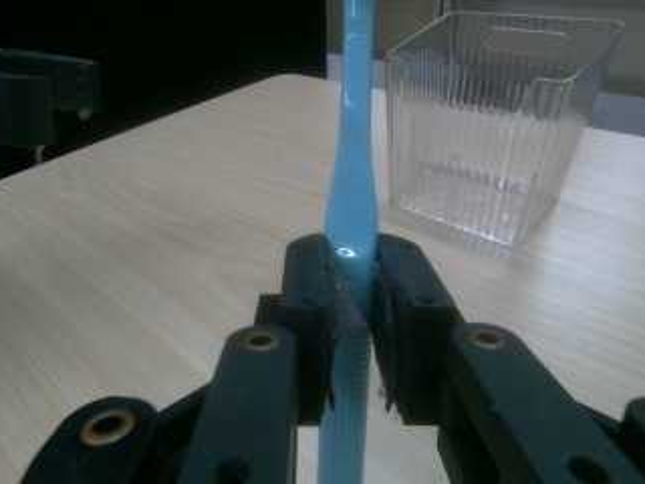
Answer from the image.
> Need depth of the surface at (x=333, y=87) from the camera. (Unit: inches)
~21.7 inches
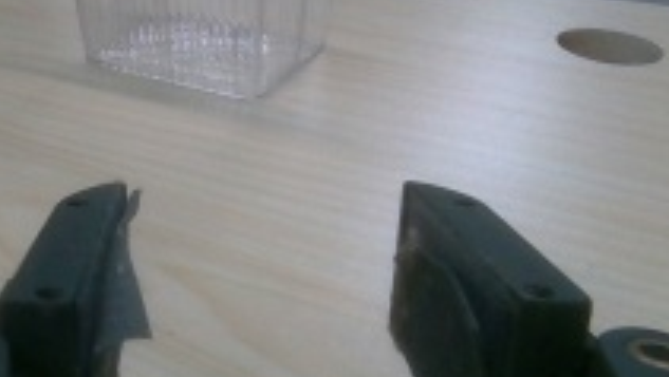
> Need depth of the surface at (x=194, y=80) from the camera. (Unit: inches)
~12.0 inches
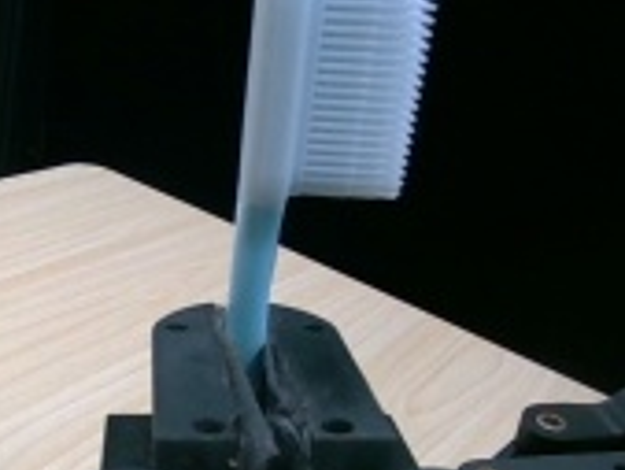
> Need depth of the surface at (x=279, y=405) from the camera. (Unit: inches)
~3.5 inches
